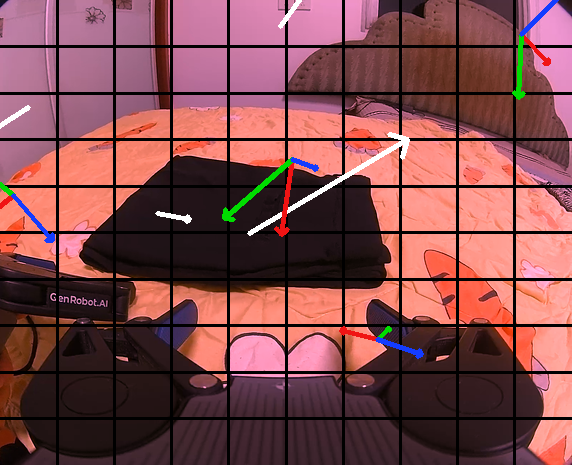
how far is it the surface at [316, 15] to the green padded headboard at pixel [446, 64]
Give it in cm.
about 73.2 centimeters
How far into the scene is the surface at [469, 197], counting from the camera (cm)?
about 35.6 centimeters
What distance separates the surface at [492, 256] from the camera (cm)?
about 24.4 centimeters
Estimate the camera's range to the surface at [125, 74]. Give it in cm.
about 98.2 centimeters
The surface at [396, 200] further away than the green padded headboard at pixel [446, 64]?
no
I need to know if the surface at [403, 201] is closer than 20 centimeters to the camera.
no
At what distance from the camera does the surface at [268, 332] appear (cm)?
about 17.7 centimeters
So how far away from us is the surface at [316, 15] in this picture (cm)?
about 100.7 centimeters
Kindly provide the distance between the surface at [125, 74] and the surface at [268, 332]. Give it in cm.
about 144.2 centimeters
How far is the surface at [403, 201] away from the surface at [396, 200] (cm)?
about 1.0 centimeters
